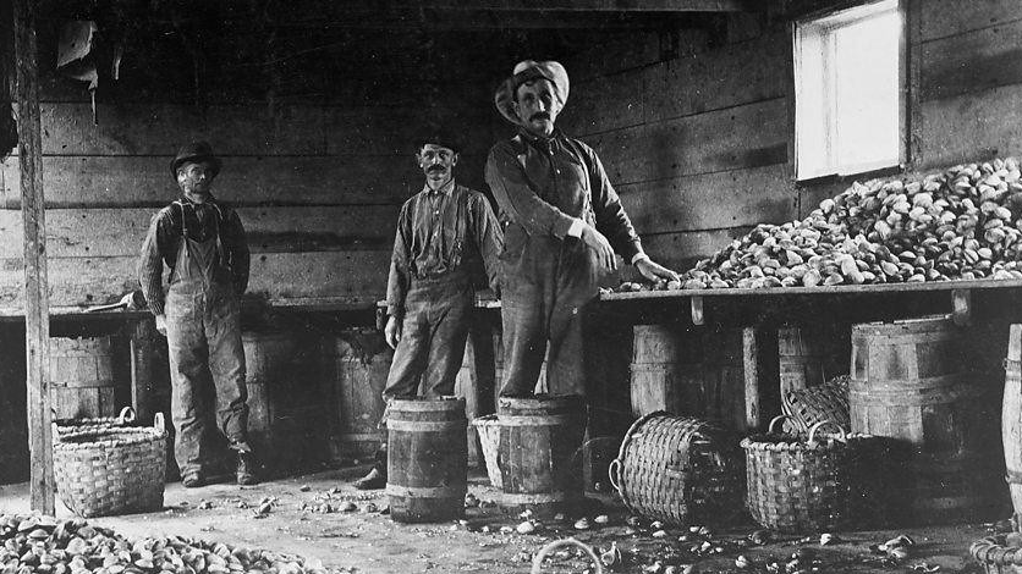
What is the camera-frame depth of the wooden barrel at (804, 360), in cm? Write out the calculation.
Edge pixels: (798, 326), (798, 389)
Real span parallel to the image plane ~ 30.6 cm
Span in pixels = 389 - 326 = 63 px
Focal length ~ 1150 px
Depth = focal length * real span / span in pixels = 1150 * 30.6 / 63 = 558.6 cm
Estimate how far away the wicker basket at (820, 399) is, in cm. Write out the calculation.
Edge pixels: (782, 404), (849, 404)
Real span parallel to the image plane ~ 31.3 cm
Span in pixels = 849 - 782 = 67 px
Depth = focal length * real span / span in pixels = 1150 * 31.3 / 67 = 537.2 cm
